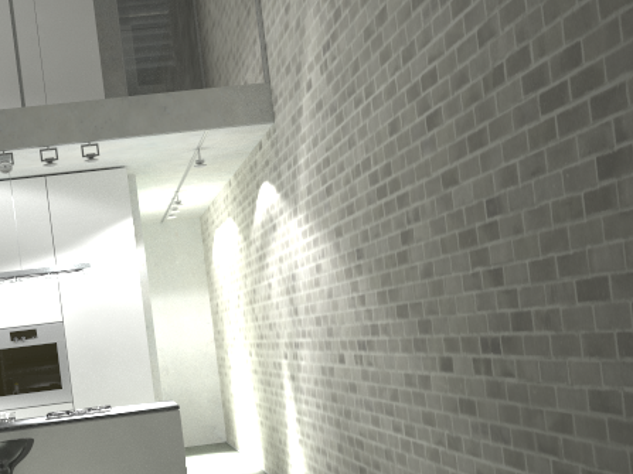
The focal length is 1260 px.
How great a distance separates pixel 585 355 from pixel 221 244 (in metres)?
10.5

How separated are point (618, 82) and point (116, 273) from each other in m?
7.67

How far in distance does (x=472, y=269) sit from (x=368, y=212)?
1.77 meters

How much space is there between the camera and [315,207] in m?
8.36

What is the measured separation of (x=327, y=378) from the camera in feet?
28.1

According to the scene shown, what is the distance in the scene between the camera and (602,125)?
12.3ft

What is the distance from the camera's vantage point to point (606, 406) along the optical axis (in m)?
3.89

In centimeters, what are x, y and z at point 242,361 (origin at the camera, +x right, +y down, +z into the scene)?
(-80, 135, 1355)

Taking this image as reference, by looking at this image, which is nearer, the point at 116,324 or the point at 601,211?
the point at 601,211

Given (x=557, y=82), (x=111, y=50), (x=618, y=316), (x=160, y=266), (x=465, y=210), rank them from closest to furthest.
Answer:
(x=618, y=316) → (x=557, y=82) → (x=465, y=210) → (x=111, y=50) → (x=160, y=266)

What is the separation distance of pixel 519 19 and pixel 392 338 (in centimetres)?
258

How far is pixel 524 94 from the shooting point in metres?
4.35

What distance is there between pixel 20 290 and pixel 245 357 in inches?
128

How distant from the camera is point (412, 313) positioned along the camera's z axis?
611cm

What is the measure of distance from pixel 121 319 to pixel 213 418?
597 centimetres

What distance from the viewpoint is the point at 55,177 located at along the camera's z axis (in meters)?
10.8

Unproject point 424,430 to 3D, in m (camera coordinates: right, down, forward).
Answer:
(0.53, 0.95, 6.12)

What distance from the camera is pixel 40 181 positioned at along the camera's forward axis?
1075 cm

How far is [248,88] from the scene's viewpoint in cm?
961

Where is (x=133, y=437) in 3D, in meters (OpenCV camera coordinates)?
(-1.30, 1.43, 8.84)

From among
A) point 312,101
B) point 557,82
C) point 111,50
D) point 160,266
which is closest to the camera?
point 557,82

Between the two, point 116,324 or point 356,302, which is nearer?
point 356,302

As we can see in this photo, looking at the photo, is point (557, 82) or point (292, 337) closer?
point (557, 82)
